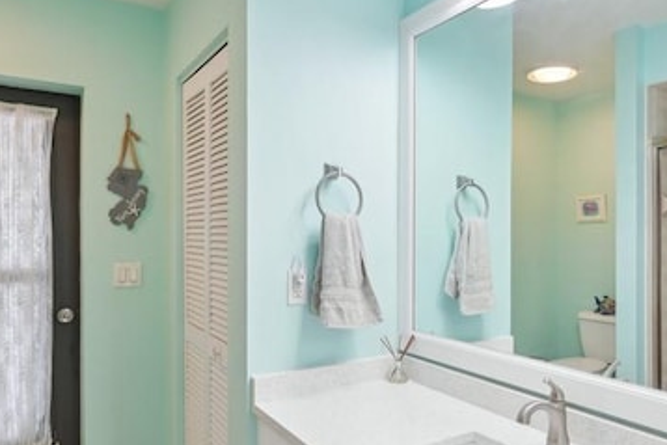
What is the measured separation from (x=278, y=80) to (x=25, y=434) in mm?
1992

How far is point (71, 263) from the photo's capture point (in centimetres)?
264

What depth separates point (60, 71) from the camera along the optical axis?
2.52 meters

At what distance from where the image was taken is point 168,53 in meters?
2.65

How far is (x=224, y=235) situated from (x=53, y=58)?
1248mm

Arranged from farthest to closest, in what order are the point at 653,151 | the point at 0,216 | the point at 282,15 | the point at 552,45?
the point at 0,216
the point at 282,15
the point at 552,45
the point at 653,151

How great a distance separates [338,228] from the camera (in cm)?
168

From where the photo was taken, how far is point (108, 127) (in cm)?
261

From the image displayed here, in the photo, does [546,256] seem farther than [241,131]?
No

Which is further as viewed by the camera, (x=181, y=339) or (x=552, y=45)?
(x=181, y=339)

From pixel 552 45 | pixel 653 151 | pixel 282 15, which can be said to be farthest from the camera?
pixel 282 15

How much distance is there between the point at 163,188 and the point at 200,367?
923mm

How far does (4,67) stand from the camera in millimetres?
2428

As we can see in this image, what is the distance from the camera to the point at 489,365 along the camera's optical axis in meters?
1.47

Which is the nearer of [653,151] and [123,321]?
[653,151]

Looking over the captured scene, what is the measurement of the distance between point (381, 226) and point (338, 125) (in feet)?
1.26

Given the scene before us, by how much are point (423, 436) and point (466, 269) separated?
60cm

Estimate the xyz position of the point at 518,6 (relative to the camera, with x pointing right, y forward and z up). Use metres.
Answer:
(0.56, 1.48, 0.65)

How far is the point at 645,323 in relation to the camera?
1105 millimetres

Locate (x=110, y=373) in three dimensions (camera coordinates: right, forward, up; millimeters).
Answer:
(-1005, 2601, -708)

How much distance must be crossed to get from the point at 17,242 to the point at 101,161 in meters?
0.49

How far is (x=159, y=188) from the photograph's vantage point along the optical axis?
270 cm

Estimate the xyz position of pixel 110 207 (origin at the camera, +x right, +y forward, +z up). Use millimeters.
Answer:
(-1001, 2608, 66)
